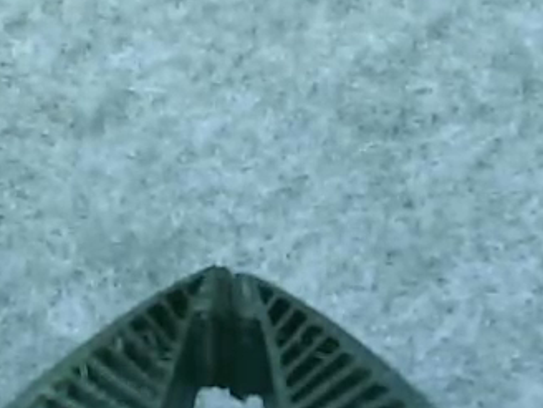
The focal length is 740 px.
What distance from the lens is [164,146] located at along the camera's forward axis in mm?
171

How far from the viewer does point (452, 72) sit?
0.542ft

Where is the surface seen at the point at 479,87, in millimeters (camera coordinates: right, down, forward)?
(46, -26, 163)

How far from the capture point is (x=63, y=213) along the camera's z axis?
0.170 m

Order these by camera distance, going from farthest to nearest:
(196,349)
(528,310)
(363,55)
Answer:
1. (363,55)
2. (528,310)
3. (196,349)

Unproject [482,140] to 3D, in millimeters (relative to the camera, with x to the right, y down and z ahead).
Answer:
(46, -14, 160)

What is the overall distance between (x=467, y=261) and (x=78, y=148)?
9.1 centimetres

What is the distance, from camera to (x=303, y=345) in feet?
0.363

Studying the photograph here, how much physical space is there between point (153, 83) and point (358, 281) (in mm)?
67

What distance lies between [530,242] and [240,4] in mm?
87

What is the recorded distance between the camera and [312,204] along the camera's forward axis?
16.2cm

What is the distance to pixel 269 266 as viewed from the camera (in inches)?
6.28

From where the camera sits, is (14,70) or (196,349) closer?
(196,349)

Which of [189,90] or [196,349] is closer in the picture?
[196,349]

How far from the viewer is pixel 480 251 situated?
0.154 m

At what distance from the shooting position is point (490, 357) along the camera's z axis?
0.486 ft

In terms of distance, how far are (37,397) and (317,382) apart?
0.036 metres

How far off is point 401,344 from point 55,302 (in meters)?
0.074

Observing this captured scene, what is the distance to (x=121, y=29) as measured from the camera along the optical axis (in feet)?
0.599

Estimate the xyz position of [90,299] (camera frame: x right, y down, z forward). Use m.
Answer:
(-0.039, 0.020, 0.163)

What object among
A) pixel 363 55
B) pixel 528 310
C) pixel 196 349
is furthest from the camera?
pixel 363 55

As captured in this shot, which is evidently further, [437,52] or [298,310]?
[437,52]
